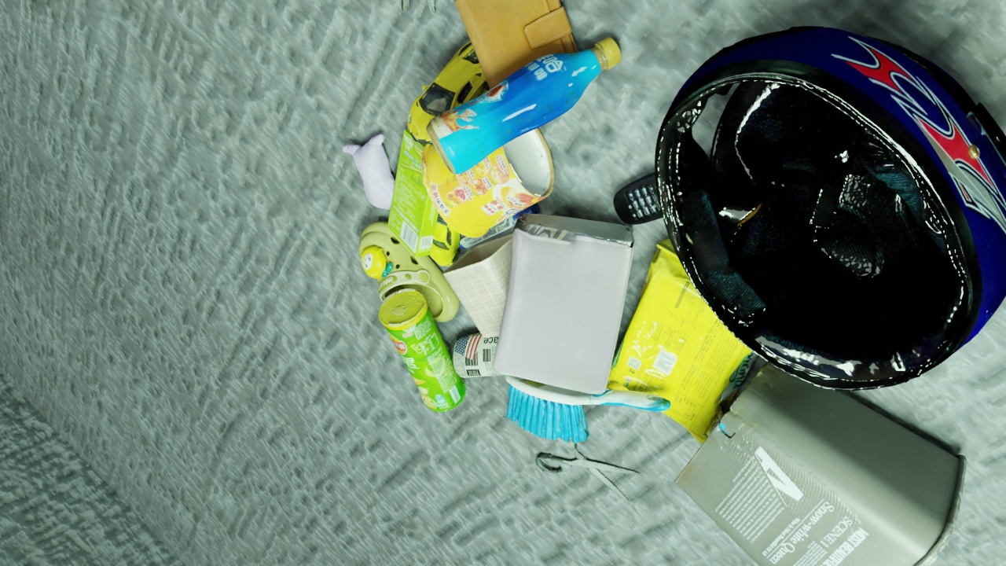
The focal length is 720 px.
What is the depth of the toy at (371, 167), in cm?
103.8
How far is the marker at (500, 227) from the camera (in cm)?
97.3
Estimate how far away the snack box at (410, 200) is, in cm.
99.0
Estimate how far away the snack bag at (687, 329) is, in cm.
86.2
